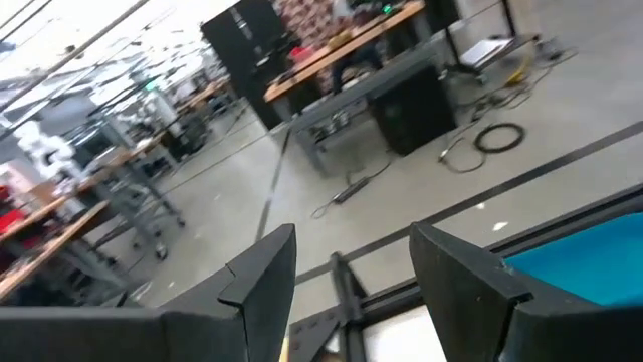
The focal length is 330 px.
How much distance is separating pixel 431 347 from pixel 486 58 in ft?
9.485

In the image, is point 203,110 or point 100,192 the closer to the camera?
point 100,192

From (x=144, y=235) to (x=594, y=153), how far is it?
12.072 ft

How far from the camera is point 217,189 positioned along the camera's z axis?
411.9 centimetres

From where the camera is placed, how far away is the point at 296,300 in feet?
5.769

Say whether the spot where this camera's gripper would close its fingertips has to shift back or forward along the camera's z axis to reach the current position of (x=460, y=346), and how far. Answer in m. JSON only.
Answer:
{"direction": "back", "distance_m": 0.034}

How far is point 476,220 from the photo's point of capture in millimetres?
1546

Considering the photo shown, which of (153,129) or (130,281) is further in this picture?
(153,129)

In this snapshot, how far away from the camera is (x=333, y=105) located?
2595 millimetres

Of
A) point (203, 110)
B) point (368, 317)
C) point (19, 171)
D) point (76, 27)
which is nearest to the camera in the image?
point (368, 317)

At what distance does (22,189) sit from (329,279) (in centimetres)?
312.1

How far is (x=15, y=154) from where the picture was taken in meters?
2.890

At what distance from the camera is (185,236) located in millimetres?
3392

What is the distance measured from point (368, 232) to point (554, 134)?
1.146m

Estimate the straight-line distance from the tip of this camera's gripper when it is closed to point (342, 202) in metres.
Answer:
2.236

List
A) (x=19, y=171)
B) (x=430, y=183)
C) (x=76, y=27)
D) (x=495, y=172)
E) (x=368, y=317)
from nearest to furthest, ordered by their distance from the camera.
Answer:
(x=368, y=317)
(x=495, y=172)
(x=430, y=183)
(x=19, y=171)
(x=76, y=27)

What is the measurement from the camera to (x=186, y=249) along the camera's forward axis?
10.206ft

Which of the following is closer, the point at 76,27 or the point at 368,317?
the point at 368,317

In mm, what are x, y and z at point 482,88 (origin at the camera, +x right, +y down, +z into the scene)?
(1276, -767, 2605)

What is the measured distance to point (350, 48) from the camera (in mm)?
2313

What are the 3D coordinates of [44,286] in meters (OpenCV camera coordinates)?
(-2.803, 1.020, 3.230)

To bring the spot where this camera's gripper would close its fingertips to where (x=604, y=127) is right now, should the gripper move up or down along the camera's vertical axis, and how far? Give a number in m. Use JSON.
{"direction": "up", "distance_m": 0.302}

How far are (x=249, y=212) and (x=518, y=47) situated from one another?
2.749 meters

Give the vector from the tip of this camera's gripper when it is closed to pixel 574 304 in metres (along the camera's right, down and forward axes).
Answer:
(0.034, 0.002, -0.053)

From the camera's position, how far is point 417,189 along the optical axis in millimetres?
1999

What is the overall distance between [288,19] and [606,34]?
2.850 m

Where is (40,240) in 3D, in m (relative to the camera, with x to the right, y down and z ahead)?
(-2.728, 0.543, 3.099)
